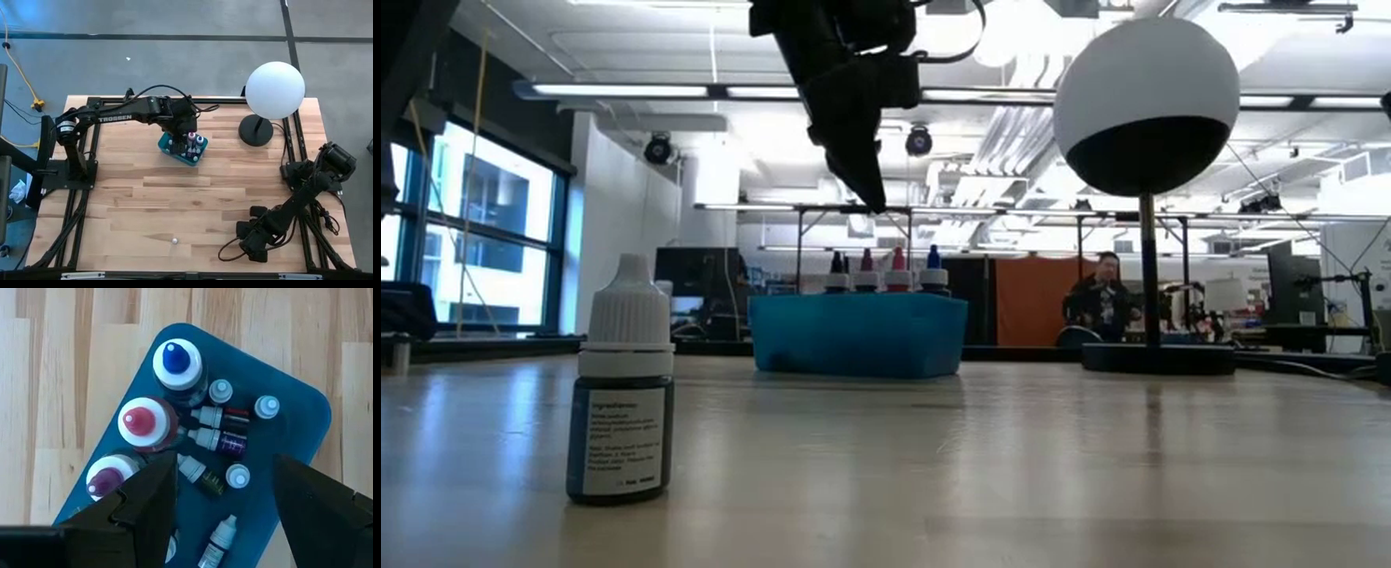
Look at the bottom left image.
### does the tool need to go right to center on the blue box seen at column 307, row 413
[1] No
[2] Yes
[2] Yes

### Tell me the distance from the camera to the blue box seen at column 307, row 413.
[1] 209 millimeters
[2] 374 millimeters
[1] 209 millimeters

